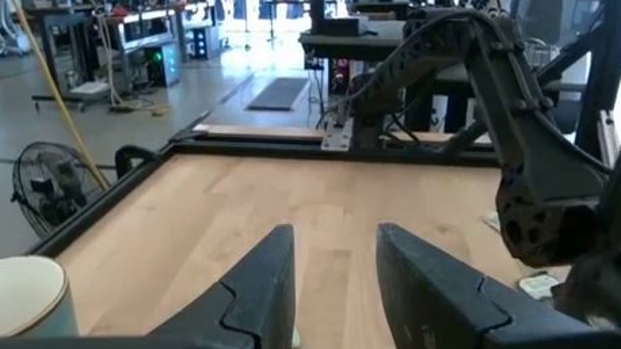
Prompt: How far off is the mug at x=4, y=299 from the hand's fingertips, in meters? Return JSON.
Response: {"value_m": 0.260}

